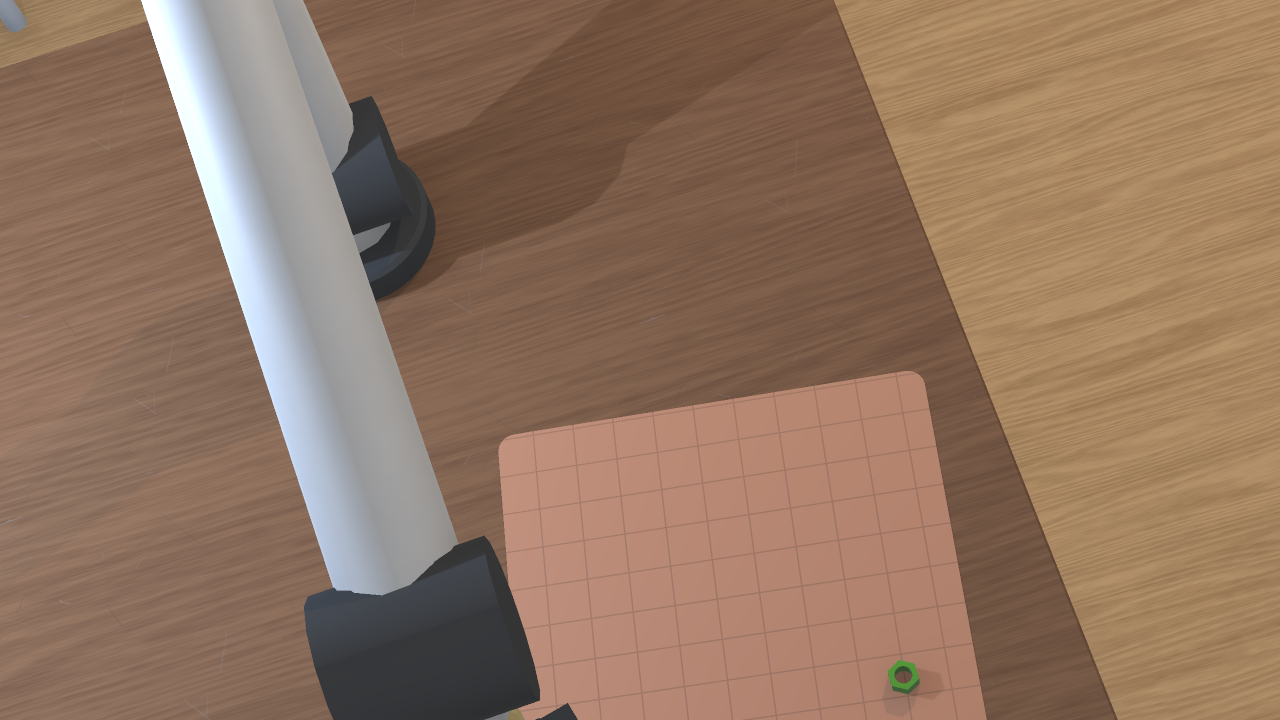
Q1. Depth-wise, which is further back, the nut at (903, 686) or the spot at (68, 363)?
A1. the spot at (68, 363)

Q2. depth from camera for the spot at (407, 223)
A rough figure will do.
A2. 167 cm

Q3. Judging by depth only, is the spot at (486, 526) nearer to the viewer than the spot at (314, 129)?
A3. no

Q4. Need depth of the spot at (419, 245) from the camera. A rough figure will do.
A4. 167 cm

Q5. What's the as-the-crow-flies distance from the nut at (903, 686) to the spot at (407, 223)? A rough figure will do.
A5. 53 cm

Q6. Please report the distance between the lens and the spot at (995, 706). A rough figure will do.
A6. 146 cm

